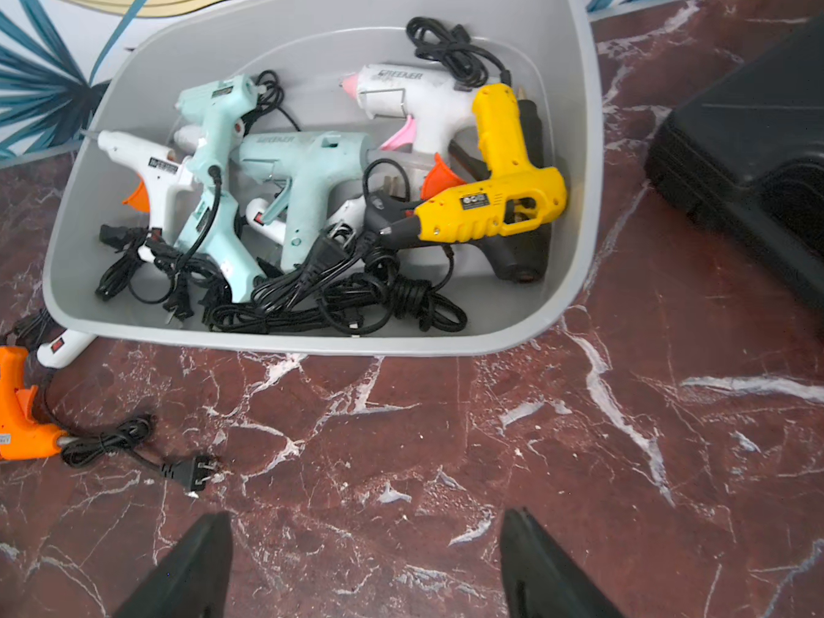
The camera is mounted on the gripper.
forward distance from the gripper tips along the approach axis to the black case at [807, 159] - 19.5 centimeters
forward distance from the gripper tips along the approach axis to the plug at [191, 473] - 18.9 centimeters
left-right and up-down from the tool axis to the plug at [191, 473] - left: 14.8 centimeters; down: 19.4 centimeters
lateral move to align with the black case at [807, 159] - right: 26.5 centimeters
